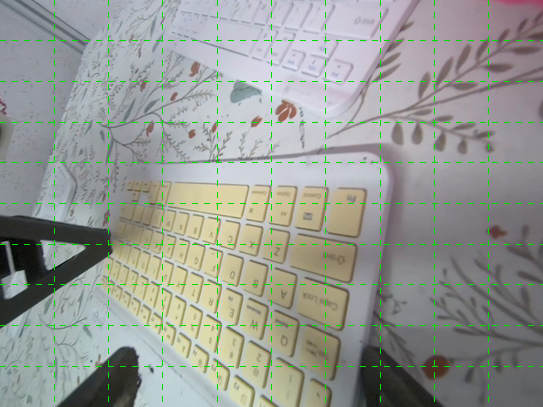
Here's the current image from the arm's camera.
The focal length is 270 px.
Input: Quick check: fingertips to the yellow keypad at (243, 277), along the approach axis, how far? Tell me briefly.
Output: 5.1 cm ahead.
